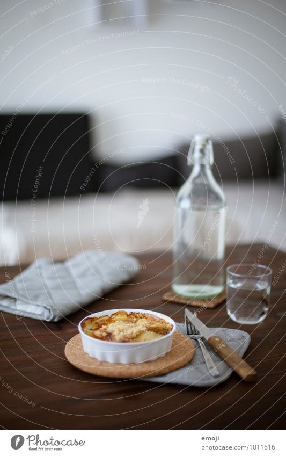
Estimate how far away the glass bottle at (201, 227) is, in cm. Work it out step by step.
Edges: (202, 136), (197, 298)
Actual size ~ 27.4 cm
Apparent size = sqrt((202 - 197)**2 + (298 - 136)**2) = 162 px
Focal length ~ 450 px
Distance from the camera = focal length * actual size / apparent size = 450 * 27.4 / 162 = 76.1 cm
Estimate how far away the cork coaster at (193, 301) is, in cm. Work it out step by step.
Edges: (162, 300), (225, 297)
Actual size ~ 10.1 cm
Apparent size = sqrt((225 - 162)**2 + (300 - 297)**2) = 63 px
Distance from the camera = focal length * actual size / apparent size = 450 * 10.1 / 63 = 72.1 cm
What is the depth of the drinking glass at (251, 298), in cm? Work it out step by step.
Edges: (249, 263), (249, 325)
Actual size ~ 8.9 cm
Apparent size = 325 - 263 = 62 px
Distance from the camera = focal length * actual size / apparent size = 450 * 8.9 / 62 = 64.6 cm
